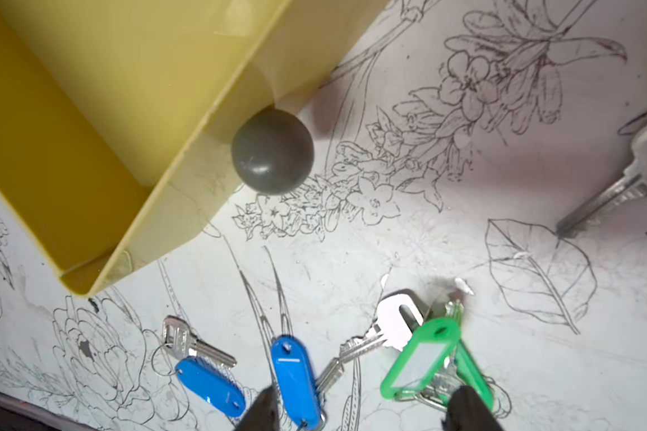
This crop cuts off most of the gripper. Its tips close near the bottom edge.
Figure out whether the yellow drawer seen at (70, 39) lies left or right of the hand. left
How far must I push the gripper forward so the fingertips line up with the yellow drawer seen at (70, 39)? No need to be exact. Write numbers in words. fourteen centimetres
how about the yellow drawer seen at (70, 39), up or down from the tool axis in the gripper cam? up
